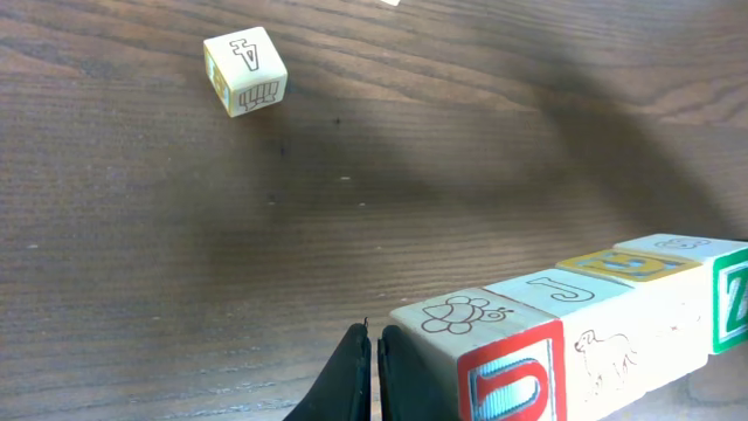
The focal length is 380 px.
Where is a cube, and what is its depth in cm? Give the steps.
Pixel: (244, 71)
Edge pixels: (234, 32), (259, 107)
Size in the image = √((259 - 234)² + (107 - 32)²) = 79 px
Real size ≈ 3.8 cm
Distance from the camera = focal length × real size / size in the image = 380 × 3.8 / 79 = 18.3 cm
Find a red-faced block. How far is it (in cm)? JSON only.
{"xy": [507, 374], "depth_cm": 8.1}
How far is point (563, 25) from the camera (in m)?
0.322
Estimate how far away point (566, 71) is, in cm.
30.8
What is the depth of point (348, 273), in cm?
20.4
